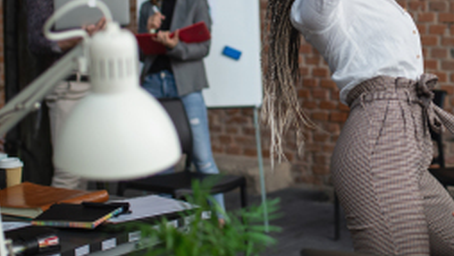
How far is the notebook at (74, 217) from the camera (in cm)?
271.1
